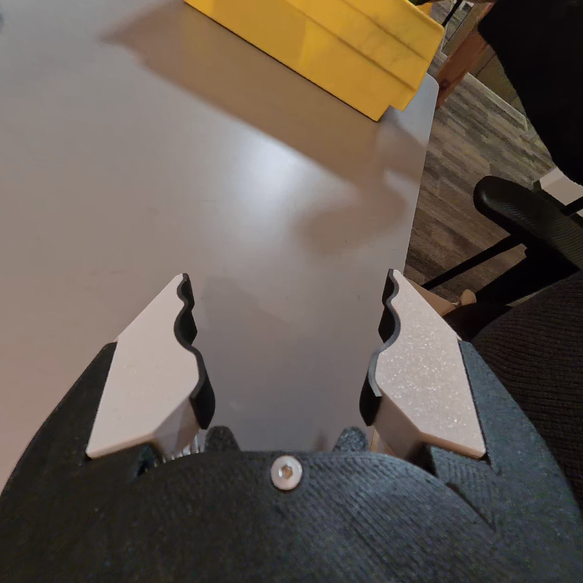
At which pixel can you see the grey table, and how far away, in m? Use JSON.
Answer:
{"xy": [115, 153], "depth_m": 0.189}

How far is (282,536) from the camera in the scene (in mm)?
42

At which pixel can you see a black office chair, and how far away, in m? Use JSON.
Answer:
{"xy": [531, 220], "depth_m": 0.322}

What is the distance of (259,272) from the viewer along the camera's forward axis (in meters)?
0.191

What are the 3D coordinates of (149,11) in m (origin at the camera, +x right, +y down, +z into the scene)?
(-0.146, -0.287, 0.272)

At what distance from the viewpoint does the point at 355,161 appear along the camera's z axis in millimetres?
296

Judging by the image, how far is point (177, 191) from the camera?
0.640 feet

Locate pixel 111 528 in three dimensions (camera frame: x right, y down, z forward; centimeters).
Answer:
(-3.0, 3.9, 4.2)

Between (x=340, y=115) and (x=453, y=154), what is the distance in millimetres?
2410

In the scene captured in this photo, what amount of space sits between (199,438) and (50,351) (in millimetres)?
86

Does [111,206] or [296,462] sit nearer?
[296,462]

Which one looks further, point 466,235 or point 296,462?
point 466,235

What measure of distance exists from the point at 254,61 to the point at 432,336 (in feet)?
1.203

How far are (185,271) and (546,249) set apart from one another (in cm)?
41.0

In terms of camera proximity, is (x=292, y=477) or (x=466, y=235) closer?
(x=292, y=477)

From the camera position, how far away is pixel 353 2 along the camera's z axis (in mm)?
264

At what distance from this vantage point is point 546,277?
0.353 metres

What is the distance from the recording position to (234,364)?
0.519 ft

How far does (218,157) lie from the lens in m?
0.224
